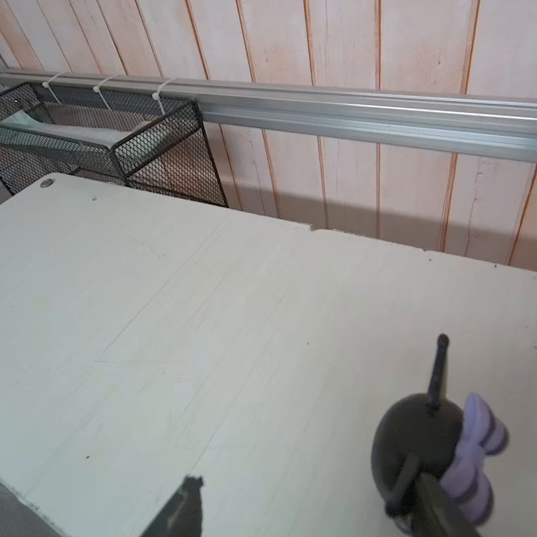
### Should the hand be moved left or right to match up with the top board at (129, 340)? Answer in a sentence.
To center on the top board at (129, 340), the arm must translate left.

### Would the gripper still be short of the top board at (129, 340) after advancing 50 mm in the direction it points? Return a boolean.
True

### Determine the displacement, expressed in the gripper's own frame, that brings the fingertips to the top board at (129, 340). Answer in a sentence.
Using the gripper's own axes, the move from the fingertips to the top board at (129, 340) is 108 mm left, 35 mm down and 117 mm forward.

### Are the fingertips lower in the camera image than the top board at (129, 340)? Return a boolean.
True.

